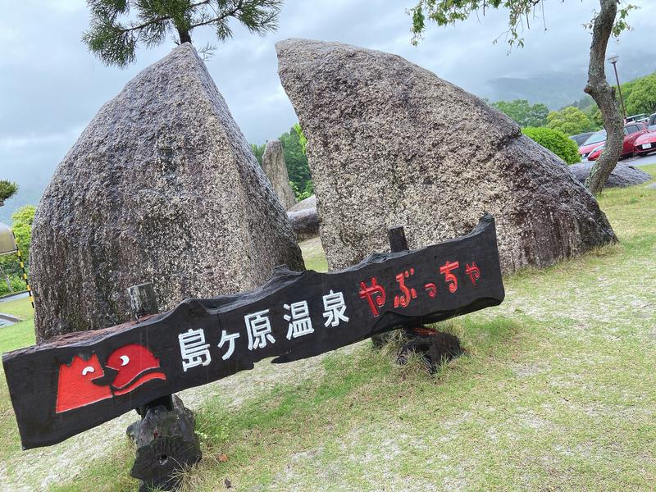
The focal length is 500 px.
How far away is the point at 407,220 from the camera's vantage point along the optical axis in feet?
17.3

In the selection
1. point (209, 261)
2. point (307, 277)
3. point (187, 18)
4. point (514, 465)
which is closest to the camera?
point (514, 465)

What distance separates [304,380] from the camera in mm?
3721

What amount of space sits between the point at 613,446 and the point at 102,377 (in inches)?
96.0

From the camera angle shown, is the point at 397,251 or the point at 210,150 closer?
the point at 397,251

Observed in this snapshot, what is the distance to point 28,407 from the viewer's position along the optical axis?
7.68 feet

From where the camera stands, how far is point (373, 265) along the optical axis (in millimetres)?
3035

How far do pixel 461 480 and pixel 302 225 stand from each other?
9.75m

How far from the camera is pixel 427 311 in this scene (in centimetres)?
319

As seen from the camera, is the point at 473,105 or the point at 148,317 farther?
the point at 473,105

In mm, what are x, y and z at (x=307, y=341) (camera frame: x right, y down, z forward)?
(-117, 555, 2900)

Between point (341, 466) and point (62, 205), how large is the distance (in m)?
3.64

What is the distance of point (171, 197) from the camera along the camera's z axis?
4500 mm

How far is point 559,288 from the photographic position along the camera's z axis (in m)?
4.48

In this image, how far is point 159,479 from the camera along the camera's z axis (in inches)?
103

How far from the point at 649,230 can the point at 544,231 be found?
1722mm

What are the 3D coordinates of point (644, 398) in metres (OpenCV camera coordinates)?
(1.66, 0.80, 2.62)

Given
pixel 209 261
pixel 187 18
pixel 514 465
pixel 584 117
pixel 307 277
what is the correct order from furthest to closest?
pixel 584 117 → pixel 187 18 → pixel 209 261 → pixel 307 277 → pixel 514 465

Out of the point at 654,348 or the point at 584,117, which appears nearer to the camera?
the point at 654,348

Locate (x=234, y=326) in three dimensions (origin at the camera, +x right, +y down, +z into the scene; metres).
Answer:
(-0.51, 0.44, 2.72)

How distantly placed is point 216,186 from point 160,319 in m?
2.16

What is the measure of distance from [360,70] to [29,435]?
4.65 m

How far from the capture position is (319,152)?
5.52m
